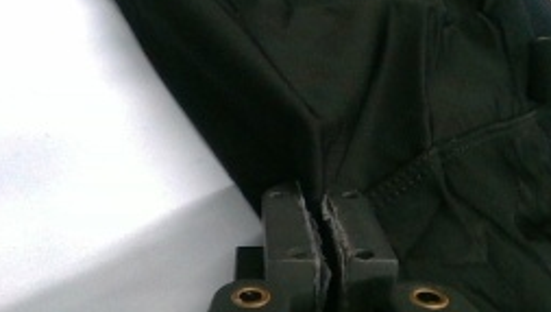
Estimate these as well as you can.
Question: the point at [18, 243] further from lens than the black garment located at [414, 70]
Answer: no

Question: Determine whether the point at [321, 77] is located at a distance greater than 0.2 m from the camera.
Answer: no

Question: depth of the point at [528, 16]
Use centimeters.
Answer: Roughly 19.4 cm from the viewpoint.

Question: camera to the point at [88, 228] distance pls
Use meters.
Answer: That's 0.104 m.

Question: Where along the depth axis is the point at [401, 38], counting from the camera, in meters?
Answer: Maybe 0.173 m.

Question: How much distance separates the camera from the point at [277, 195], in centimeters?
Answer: Somewhere near 10.5 cm.

